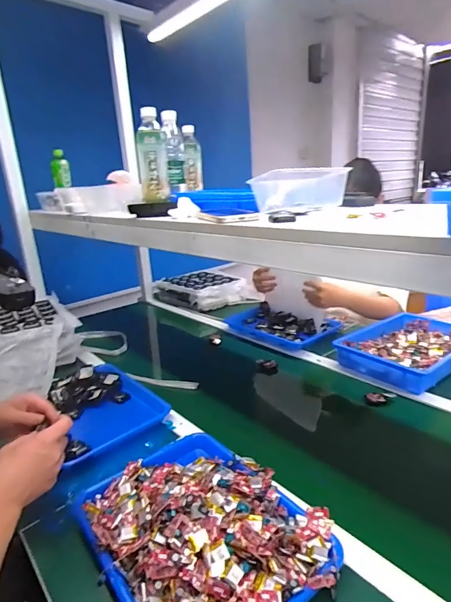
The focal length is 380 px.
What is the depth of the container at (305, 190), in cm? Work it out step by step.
Edges: (247, 182), (347, 175)
Physical size ≈ 18.5 cm
Size in pixels = √((347 - 247)² + (182 - 175)²) = 100 px
Depth = focal length × physical size / size in pixels = 380 × 18.5 / 100 = 70.3 cm
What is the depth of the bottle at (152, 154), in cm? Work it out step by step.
Edges: (146, 106), (157, 202)
Physical size ≈ 20.2 cm
Size in pixels = √((157 - 146)² + (202 - 106)²) = 97 px
Depth = focal length × physical size / size in pixels = 380 × 20.2 / 97 = 79.1 cm
